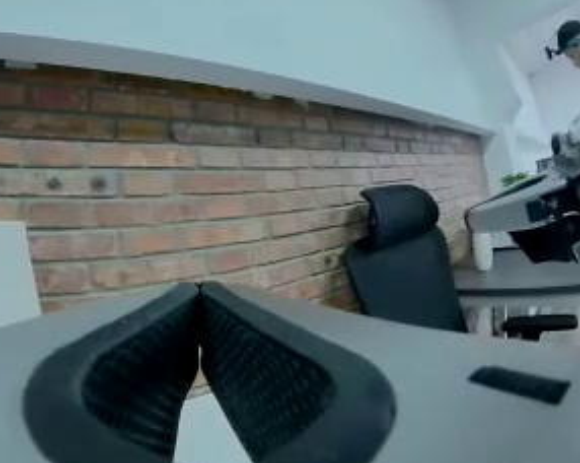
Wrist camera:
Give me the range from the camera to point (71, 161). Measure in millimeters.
473 millimeters
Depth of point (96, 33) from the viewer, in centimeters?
36.9 centimeters
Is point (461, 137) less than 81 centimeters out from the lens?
no
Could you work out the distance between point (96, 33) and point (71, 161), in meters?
0.253 meters
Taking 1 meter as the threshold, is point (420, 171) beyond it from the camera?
yes
